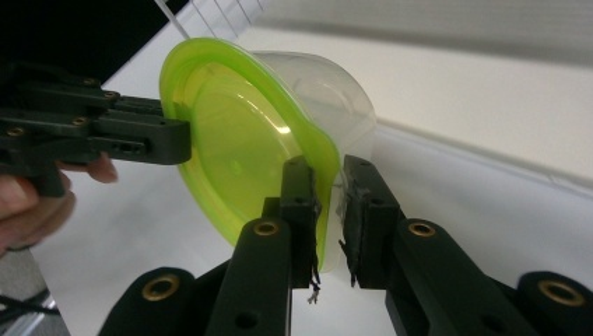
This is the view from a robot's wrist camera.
- depth of the spot at pixel (378, 255): 3.1in
- the spot at pixel (494, 234) / the spot at pixel (586, 137) distance: 2.9in
- the spot at pixel (252, 14) or the spot at pixel (536, 277) farther away: The spot at pixel (252, 14)
- closer: the spot at pixel (434, 286) or the spot at pixel (494, 234): The spot at pixel (434, 286)
- the spot at pixel (504, 184) observed depth: 7.3in
- the spot at pixel (586, 137) camera range: 6.7in
